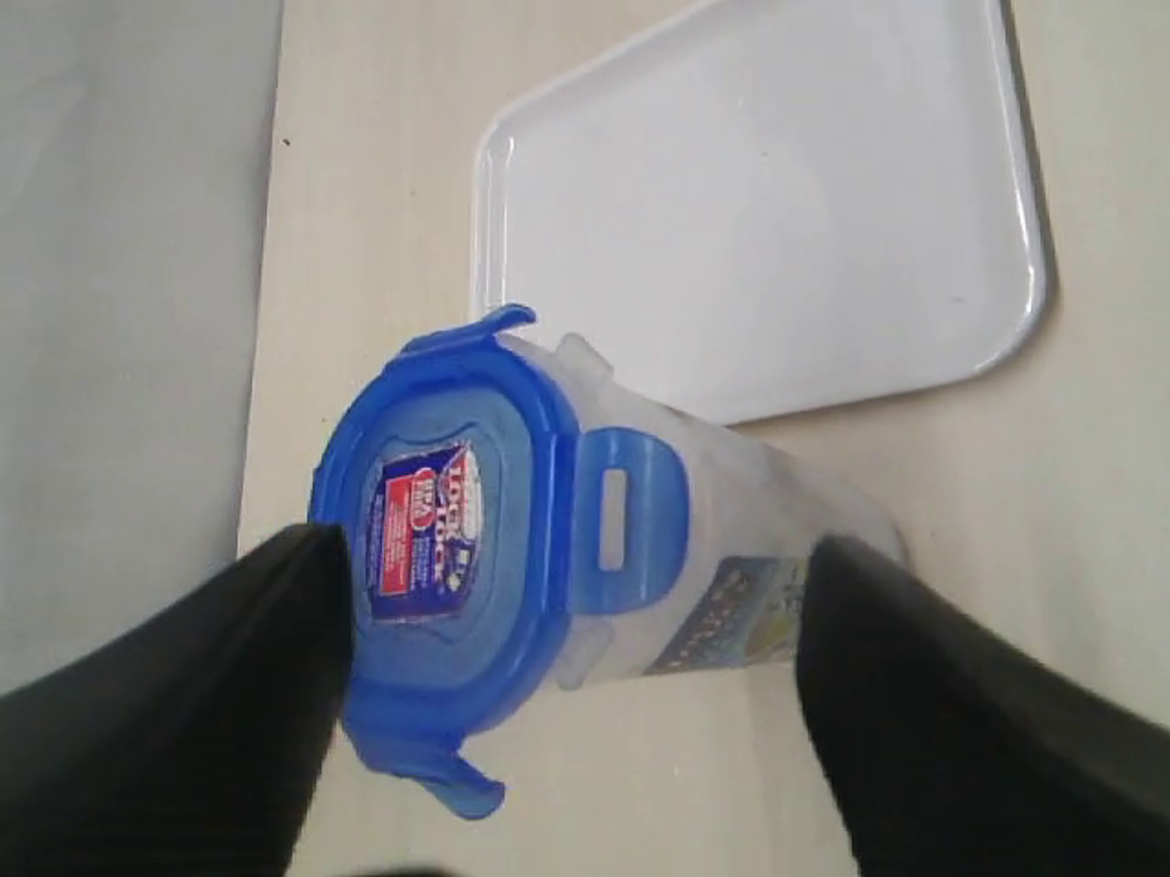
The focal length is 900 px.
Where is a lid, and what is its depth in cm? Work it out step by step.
Location: (445, 475)
Edges: (428, 786), (449, 332)
Apparent size = sqrt((449 - 428)**2 + (786 - 332)**2) = 454 px
True size ~ 8.7 cm
Distance from the camera = focal length * true size / apparent size = 900 * 8.7 / 454 = 17.2 cm
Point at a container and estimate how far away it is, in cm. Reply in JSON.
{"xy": [551, 525], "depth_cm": 15.8}
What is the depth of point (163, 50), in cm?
63.9
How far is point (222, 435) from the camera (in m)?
0.60
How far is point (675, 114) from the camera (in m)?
0.40
